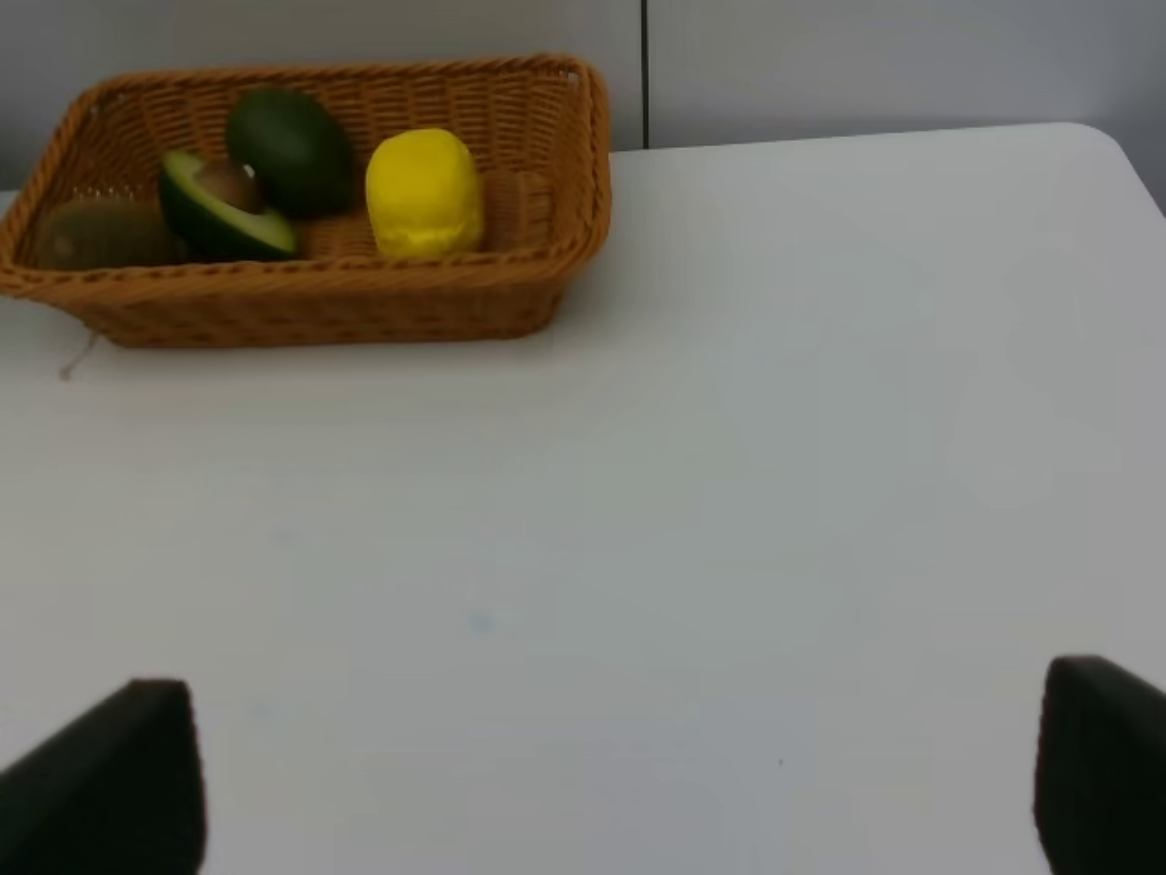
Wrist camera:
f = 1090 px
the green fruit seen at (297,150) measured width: 5.5 cm
